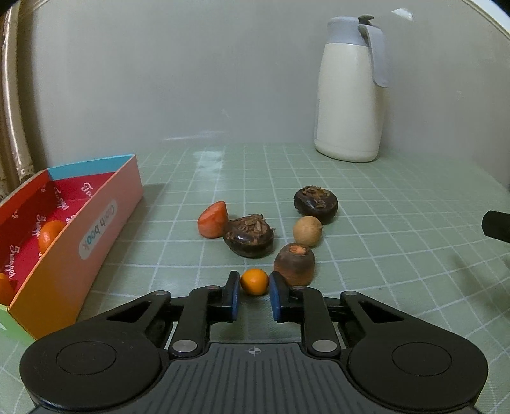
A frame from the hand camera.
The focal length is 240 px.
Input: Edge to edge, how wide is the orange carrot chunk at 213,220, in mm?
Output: 29 millimeters
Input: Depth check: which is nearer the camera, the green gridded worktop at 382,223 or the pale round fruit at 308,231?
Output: the pale round fruit
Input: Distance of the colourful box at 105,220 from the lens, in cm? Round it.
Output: 19 centimeters
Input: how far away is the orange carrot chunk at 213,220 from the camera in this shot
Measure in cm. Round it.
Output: 21 centimeters
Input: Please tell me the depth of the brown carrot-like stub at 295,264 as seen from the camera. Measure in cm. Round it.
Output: 16 centimeters
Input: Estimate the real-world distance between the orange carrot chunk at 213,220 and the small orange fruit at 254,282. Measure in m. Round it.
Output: 0.08 meters
